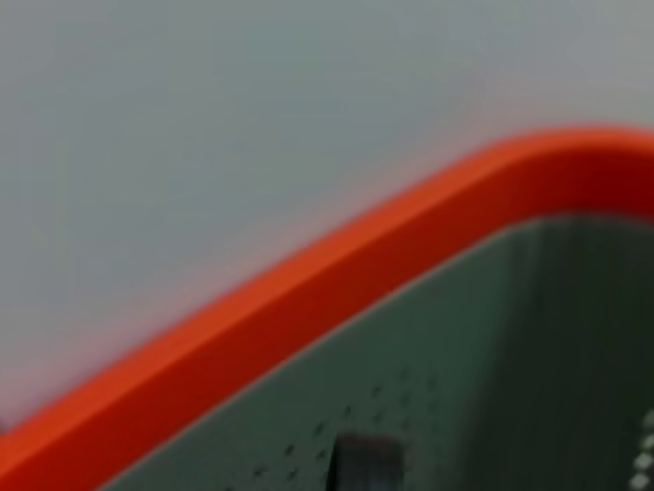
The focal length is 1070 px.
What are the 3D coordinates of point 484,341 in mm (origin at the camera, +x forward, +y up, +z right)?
(314, -28, 46)

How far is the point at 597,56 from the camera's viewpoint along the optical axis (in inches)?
12.27

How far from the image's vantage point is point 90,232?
0.22m

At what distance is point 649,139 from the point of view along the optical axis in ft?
0.94

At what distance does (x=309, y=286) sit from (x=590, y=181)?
0.289 feet

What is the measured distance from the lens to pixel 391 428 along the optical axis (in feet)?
1.00

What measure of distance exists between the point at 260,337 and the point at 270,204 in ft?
0.10

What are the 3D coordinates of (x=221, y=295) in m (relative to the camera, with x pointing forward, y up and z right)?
(0.249, -0.012, -0.025)

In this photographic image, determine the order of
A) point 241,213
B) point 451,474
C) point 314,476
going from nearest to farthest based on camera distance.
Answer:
1. point 241,213
2. point 314,476
3. point 451,474

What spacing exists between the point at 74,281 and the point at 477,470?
0.18 m

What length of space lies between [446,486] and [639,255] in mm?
98

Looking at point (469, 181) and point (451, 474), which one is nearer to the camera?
point (469, 181)

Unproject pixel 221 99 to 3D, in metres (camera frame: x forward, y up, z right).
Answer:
(0.224, 0.031, -0.022)

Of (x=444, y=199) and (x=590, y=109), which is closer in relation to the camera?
(x=444, y=199)

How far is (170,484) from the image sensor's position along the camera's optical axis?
24.9cm

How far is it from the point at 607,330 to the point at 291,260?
0.11 meters

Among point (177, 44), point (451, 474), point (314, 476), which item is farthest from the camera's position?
point (451, 474)

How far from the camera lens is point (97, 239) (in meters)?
0.22

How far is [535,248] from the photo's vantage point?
30.1cm

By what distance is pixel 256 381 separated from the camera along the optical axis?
10.01 inches

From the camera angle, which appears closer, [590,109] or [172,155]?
[172,155]

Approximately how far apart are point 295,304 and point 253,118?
47mm

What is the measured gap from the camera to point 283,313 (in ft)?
0.82
